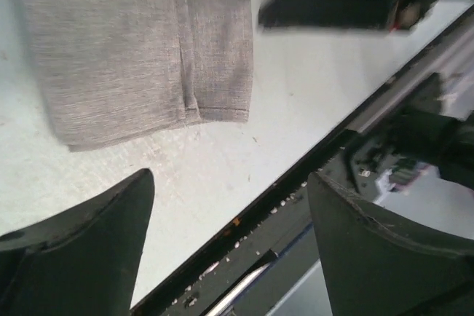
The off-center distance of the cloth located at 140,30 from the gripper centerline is 65 millimetres left.
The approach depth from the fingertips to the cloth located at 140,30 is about 123 millimetres.
